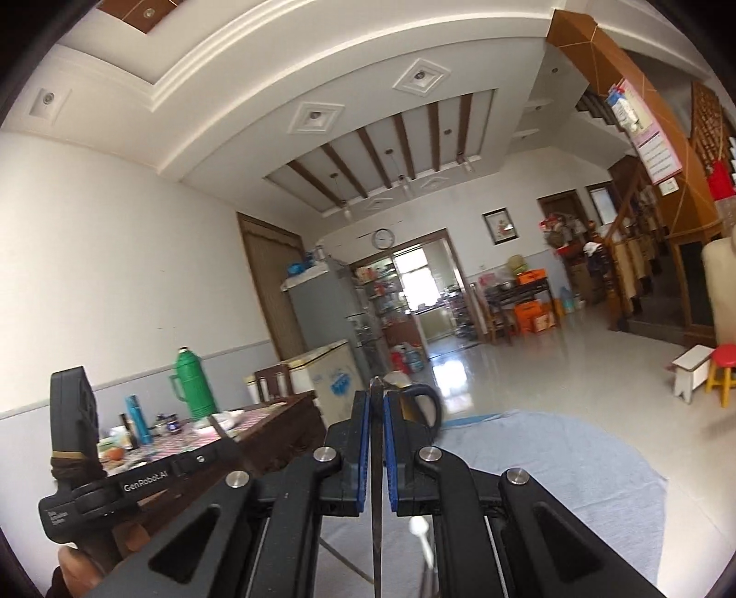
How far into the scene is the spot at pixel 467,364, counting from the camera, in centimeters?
356.6 cm.
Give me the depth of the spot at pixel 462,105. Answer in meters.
2.222 m.
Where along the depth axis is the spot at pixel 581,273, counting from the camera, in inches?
145.6 in.
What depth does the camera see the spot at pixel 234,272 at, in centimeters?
241.4 cm.
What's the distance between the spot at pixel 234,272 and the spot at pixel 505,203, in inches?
169.9 in.
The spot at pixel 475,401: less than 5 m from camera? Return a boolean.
True
